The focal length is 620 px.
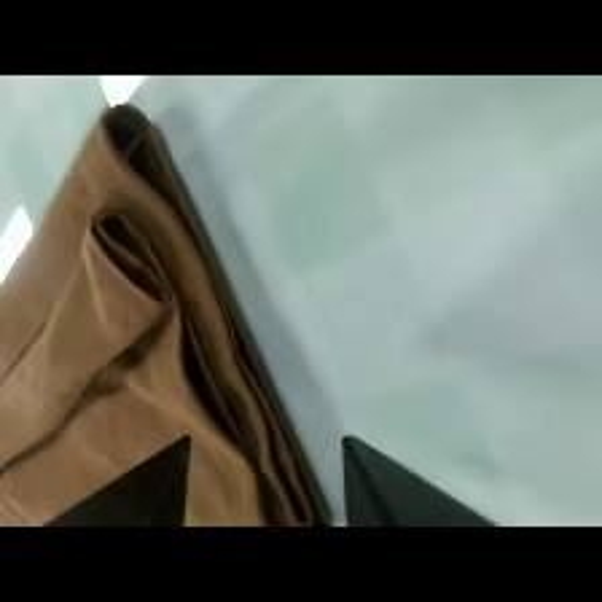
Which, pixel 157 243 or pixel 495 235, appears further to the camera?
pixel 157 243

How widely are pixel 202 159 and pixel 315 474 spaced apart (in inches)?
4.52

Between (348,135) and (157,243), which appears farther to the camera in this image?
(157,243)

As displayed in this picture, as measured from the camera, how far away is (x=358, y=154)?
15.9 centimetres

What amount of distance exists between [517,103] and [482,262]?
3.5 centimetres

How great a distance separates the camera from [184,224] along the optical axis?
0.217 meters

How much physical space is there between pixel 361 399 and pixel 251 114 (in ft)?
0.298

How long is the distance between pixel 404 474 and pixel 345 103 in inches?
3.80

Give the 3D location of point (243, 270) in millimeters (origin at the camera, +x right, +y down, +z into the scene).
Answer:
(-6, -22, 208)

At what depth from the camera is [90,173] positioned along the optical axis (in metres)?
0.228

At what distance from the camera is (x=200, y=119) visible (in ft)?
0.649

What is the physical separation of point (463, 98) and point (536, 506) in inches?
3.90

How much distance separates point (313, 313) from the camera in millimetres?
190

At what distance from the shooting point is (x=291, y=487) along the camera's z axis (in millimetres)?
221

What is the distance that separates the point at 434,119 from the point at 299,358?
8.8cm

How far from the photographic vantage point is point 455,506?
14.1 cm

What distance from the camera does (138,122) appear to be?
217 millimetres

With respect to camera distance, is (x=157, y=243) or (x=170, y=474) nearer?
(x=170, y=474)

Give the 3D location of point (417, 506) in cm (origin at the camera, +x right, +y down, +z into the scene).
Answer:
(3.6, 3.9, 14.1)

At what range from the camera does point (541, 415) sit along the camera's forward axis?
144mm

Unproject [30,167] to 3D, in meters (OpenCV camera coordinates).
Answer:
(-0.111, -0.080, 0.297)
